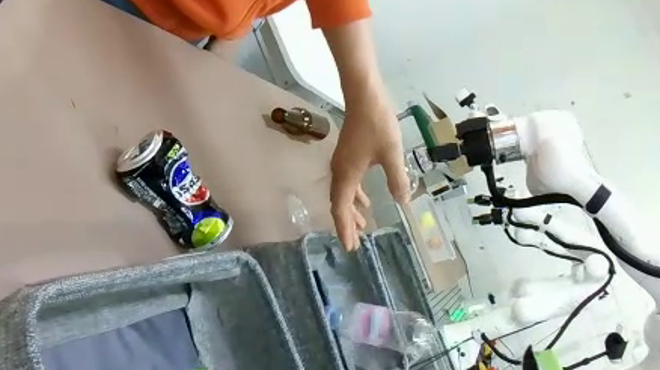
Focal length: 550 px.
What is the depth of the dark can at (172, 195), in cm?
55.0
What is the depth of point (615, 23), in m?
3.121
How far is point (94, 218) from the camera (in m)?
0.466
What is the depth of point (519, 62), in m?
3.465
